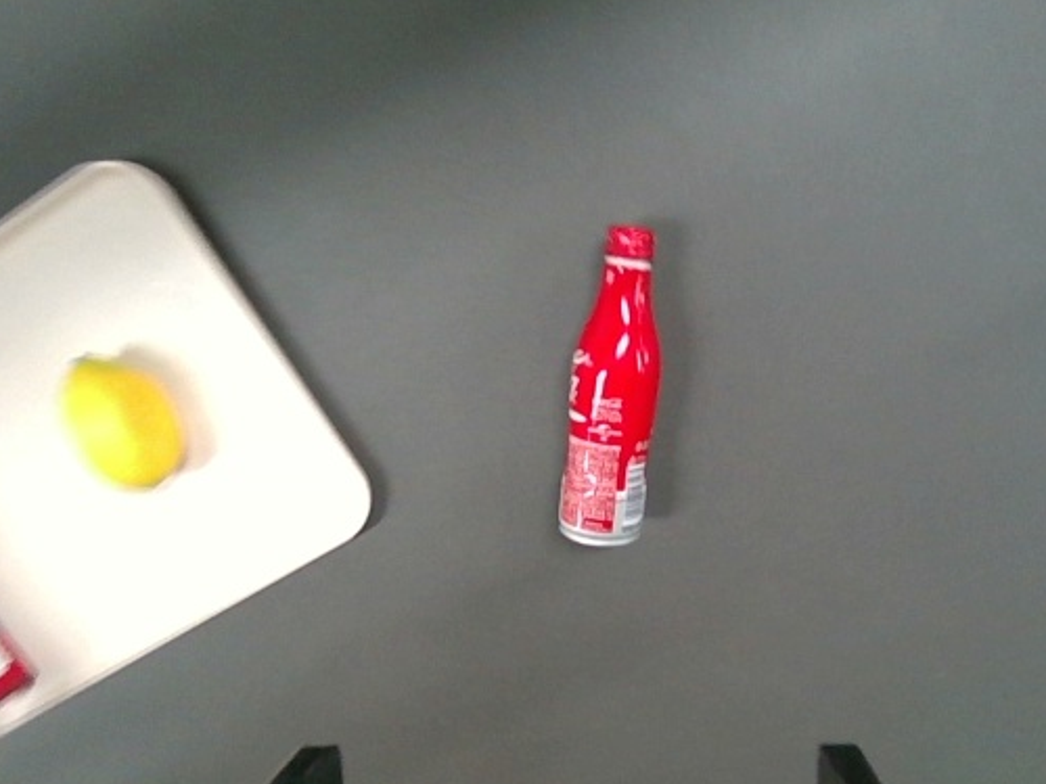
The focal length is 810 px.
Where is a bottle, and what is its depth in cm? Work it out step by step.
Position in the image: (616, 362)
Edges: (596, 543), (631, 227)
Apparent size = √((631 − 596)² + (543 − 227)²) = 318 px
Physical size ≈ 17.8 cm
Distance from the camera = focal length × physical size / apparent size = 810 × 17.8 / 318 = 45.3 cm
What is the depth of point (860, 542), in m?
0.531
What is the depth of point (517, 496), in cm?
52.3
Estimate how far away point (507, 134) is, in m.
0.454
